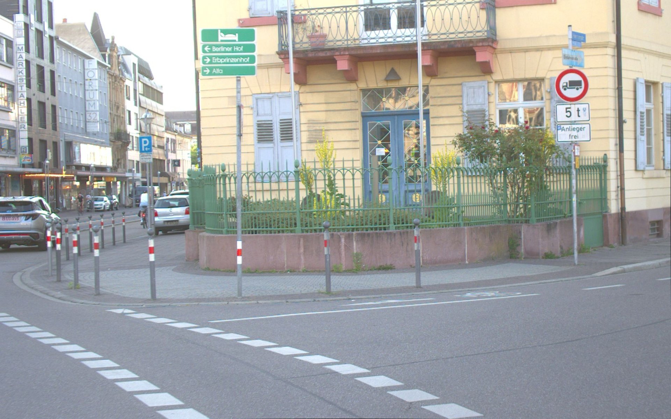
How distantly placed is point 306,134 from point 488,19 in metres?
5.03

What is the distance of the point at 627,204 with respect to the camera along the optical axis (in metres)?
25.5

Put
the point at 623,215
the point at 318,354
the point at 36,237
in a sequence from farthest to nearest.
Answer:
the point at 36,237 > the point at 623,215 > the point at 318,354

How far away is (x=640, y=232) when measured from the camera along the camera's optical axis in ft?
85.5

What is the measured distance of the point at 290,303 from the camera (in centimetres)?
1546

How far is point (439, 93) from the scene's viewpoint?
26.4 m

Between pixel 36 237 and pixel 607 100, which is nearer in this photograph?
pixel 607 100

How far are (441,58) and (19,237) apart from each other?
15205 mm

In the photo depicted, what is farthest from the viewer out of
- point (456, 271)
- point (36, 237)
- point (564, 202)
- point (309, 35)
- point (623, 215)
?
point (36, 237)

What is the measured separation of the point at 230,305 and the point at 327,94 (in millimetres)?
12560

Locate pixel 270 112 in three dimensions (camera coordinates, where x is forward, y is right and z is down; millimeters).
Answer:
(27568, -1448, -2128)

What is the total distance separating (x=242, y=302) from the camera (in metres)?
15.6

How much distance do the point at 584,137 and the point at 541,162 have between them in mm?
1842

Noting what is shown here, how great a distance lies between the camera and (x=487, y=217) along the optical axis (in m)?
21.5

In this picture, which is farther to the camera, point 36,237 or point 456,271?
point 36,237

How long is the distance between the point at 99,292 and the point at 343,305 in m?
4.51

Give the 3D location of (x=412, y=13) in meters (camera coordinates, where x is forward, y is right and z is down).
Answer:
(28.29, 1.86, -4.50)

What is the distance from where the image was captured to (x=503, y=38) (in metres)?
25.2

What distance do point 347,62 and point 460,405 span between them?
1937 cm

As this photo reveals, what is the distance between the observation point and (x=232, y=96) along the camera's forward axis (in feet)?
91.7

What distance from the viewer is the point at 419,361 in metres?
10.2

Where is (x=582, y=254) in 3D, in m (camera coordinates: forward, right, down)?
(23.00, 4.77, 0.93)

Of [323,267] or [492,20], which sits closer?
[323,267]
